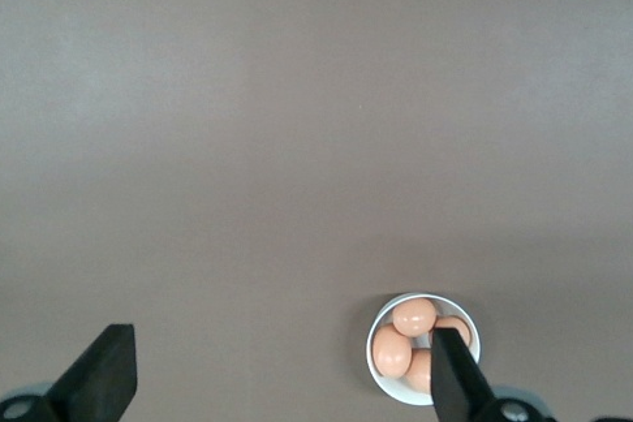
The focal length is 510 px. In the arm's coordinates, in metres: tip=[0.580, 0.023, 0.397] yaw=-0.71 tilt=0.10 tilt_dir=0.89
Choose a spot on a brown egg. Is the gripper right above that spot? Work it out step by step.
Brown egg: at (417, 377)
Where the gripper would land: (309, 202)
Offset right in the picture ≈ 0.108 m
Offset up in the picture ≈ -0.173 m
Picture right, in the arm's axes = (cos(yaw), sin(yaw)) = (cos(-0.71), sin(-0.71)) = (0.758, -0.652)
Picture up, in the arm's axes = (-sin(yaw), cos(yaw)) = (0.652, 0.758)
Move = offset right · picture right + offset up · picture up = 0.108 · (0.758, -0.652) + (-0.173) · (0.652, 0.758) = (-0.031, -0.202) m
Target = tip + move = (0.580, 0.023) + (-0.031, -0.202) = (0.549, -0.179) m
Length of the move = √((-0.031)² + (-0.202)²) = 0.204 m
Lined up (within 0.02 m)? 0.204 ≥ 0.02, so no
